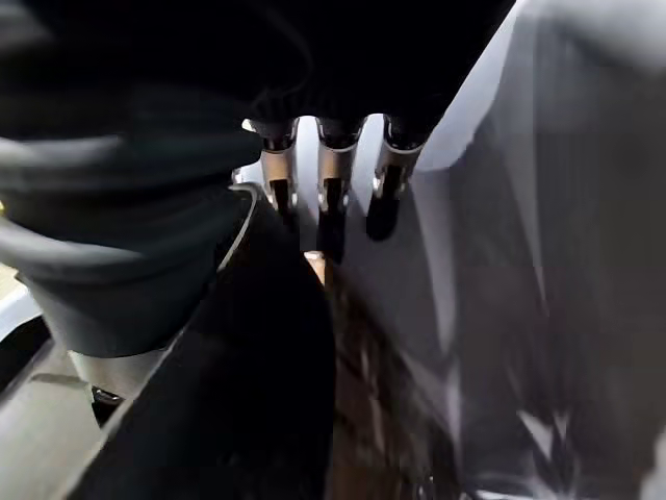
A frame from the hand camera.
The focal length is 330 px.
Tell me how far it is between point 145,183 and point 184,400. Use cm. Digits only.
4.3

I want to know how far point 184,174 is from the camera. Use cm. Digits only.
5.7

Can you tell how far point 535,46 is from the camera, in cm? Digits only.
13.0

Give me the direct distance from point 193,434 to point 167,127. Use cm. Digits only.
5.9

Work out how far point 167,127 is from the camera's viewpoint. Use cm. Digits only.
5.1

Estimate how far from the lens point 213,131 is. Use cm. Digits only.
5.8

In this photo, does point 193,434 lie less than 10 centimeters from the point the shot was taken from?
Yes

